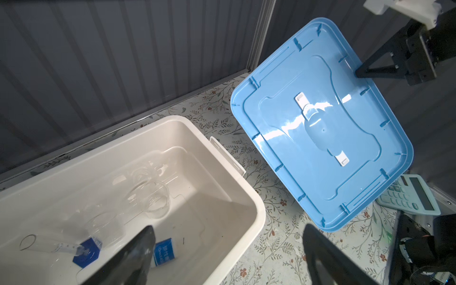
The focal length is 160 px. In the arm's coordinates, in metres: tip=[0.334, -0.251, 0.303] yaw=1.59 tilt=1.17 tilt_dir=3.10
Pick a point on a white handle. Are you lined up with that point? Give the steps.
White handle: at (214, 140)
Where the gripper would land, going straight down: (212, 261)
Offset right in the image: about -0.005 m
Offset up in the image: about 0.182 m
Image right, in the arm's axes = (cos(yaw), sin(yaw)) = (cos(1.59), sin(1.59)) = (-0.019, 1.000)
Image up, in the arm's axes = (-sin(yaw), cos(yaw)) = (-1.000, -0.019)
Move = offset right * image right + offset up * image up = -0.005 * (-0.019, 1.000) + 0.182 * (-1.000, -0.019) = (-0.182, -0.008) m
Goal = tip + move = (0.334, -0.251) + (-0.182, -0.008) = (0.152, -0.259) m
Distance to move = sqrt((-0.182)^2 + (-0.008)^2) = 0.182 m
Lined up (within 0.02 m)? 0.182 >= 0.02, so no
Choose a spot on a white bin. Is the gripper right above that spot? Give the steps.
White bin: at (212, 222)
Where the gripper would land, going straight down: (212, 261)
Offset right in the image: about 0.008 m
Offset up in the image: about 0.084 m
Image right, in the arm's axes = (cos(yaw), sin(yaw)) = (cos(1.59), sin(1.59)) = (-0.019, 1.000)
Image up, in the arm's axes = (-sin(yaw), cos(yaw)) = (-1.000, -0.019)
Move = offset right * image right + offset up * image up = 0.008 * (-0.019, 1.000) + 0.084 * (-1.000, -0.019) = (-0.084, 0.006) m
Goal = tip + move = (0.334, -0.251) + (-0.084, 0.006) = (0.250, -0.245) m
Distance to move = sqrt((-0.084)^2 + 0.006^2) = 0.084 m
Lined up (within 0.02 m)? 0.084 >= 0.02, so no
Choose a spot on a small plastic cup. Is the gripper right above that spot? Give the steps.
Small plastic cup: at (103, 227)
Where the gripper would land, going straight down: (212, 261)
Offset right in the image: about -0.213 m
Offset up in the image: about 0.067 m
Image right, in the arm's axes = (cos(yaw), sin(yaw)) = (cos(1.59), sin(1.59)) = (-0.019, 1.000)
Image up, in the arm's axes = (-sin(yaw), cos(yaw)) = (-1.000, -0.019)
Move = offset right * image right + offset up * image up = -0.213 * (-0.019, 1.000) + 0.067 * (-1.000, -0.019) = (-0.063, -0.214) m
Goal = tip + move = (0.334, -0.251) + (-0.063, -0.214) = (0.271, -0.465) m
Distance to move = sqrt((-0.063)^2 + (-0.214)^2) = 0.223 m
Lined up (within 0.02 m)? 0.223 >= 0.02, so no
